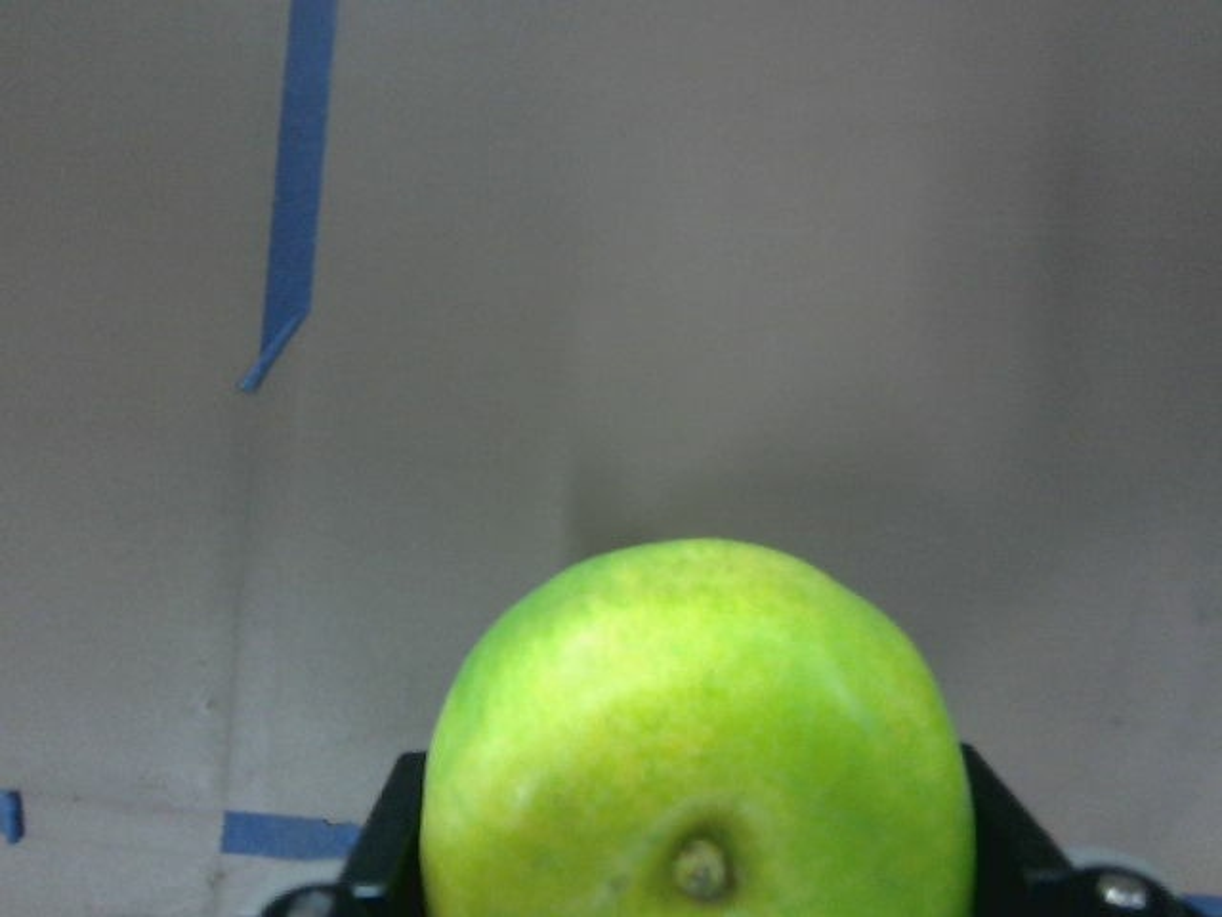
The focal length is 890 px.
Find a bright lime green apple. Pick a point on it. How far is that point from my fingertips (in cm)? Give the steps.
Where the fingertips would meet: pixel (680, 778), depth: about 16.0 cm
Bright lime green apple: pixel (690, 730), depth: about 11.4 cm
Ahead = object depth - fingertip depth = 11.4 - 16.0 = -4.6 cm
Right of the fingertips: about -0.2 cm
Down from the fingertips: about -2.3 cm
Straight-line distance = sqrt(ahead^2 + right^2 + down^2) = sqrt((-4.6)^2 + (-0.2)^2 + (-2.3)^2) = 5.1 cm
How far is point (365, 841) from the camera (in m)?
0.118
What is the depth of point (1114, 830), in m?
0.199
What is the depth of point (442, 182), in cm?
19.2
